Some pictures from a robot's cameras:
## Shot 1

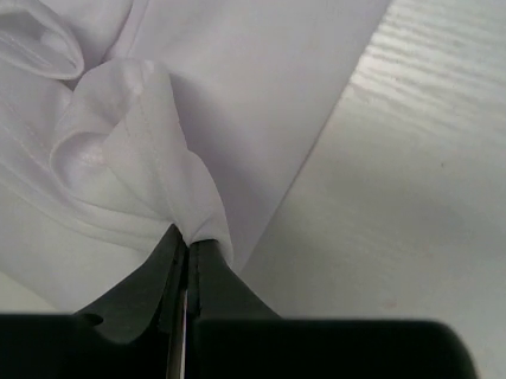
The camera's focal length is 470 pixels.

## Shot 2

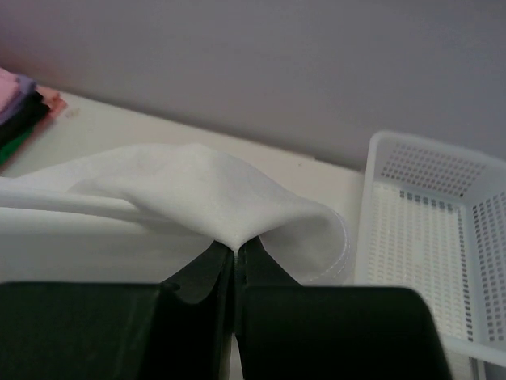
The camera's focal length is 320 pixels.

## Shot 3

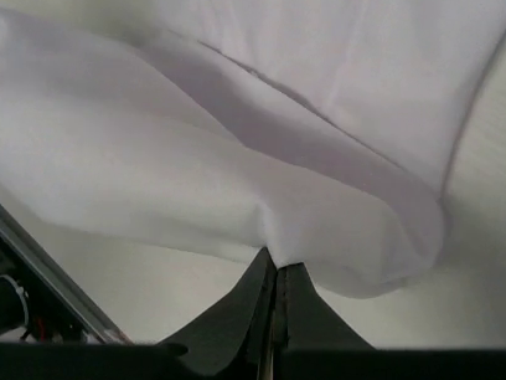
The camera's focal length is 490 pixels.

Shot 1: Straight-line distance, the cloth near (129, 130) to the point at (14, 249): 14.5cm.
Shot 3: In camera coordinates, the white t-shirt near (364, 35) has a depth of 24.8cm.
